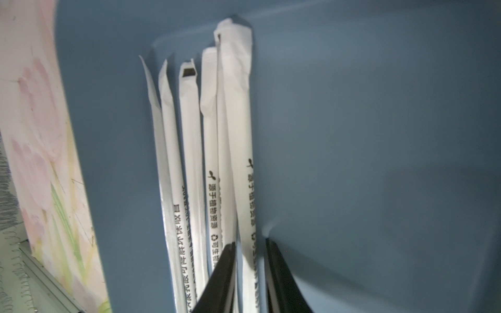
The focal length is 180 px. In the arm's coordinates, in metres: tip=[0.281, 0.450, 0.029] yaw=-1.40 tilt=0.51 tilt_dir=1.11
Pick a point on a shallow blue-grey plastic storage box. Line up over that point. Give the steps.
Shallow blue-grey plastic storage box: at (376, 78)
Going straight down, the gripper lands at: (248, 254)
Error right in the image: about 0.049 m
Error up in the image: about 0.081 m
Image right, in the arm's axes = (cos(yaw), sin(yaw)) = (cos(-1.40), sin(-1.40)) = (0.170, -0.985)
Image up, in the arm's axes = (-sin(yaw), cos(yaw)) = (0.985, 0.170)
Move = error right * image right + error up * image up = 0.049 * (0.170, -0.985) + 0.081 * (0.985, 0.170) = (0.088, -0.034) m
Goal = tip + move = (0.281, 0.450) + (0.088, -0.034) = (0.369, 0.416) m
Distance to move = sqrt(0.088^2 + (-0.034)^2) = 0.094 m
Already lined up (within 0.02 m)? 0.094 >= 0.02, so no
